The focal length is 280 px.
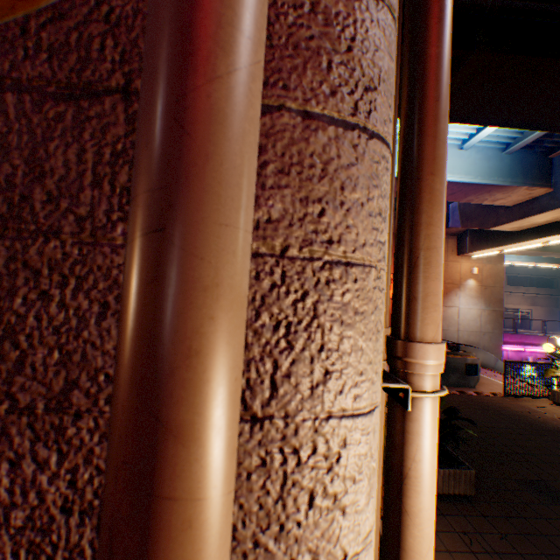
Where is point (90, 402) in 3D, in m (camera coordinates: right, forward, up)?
(-0.46, 0.68, -0.30)

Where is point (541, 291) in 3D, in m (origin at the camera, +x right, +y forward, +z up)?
(41.48, 44.47, -1.88)

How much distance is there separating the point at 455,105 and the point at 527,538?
812 centimetres

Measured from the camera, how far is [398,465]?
1161mm

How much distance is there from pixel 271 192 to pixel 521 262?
3645 centimetres

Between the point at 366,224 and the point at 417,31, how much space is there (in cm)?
112

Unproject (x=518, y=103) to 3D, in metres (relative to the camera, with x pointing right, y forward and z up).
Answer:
(5.50, 6.45, 4.06)

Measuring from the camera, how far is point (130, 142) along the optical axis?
0.71 metres

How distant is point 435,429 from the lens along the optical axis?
115cm

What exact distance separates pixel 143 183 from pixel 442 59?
1477mm

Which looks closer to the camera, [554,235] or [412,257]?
[412,257]

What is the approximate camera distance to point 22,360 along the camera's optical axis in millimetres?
674

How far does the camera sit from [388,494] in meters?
1.19

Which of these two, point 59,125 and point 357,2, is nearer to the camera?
point 59,125

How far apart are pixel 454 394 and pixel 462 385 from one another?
1.24m

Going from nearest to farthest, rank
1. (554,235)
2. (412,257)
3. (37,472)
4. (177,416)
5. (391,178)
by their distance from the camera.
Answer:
(177,416)
(37,472)
(412,257)
(391,178)
(554,235)

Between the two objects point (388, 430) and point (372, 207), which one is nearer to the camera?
point (372, 207)

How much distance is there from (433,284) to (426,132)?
2.14 ft

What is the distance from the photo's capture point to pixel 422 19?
1.24 metres

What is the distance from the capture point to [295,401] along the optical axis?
711mm

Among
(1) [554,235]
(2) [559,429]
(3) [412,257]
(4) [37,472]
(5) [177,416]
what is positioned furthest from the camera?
(1) [554,235]

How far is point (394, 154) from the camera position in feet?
5.81

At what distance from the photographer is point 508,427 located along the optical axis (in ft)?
22.8
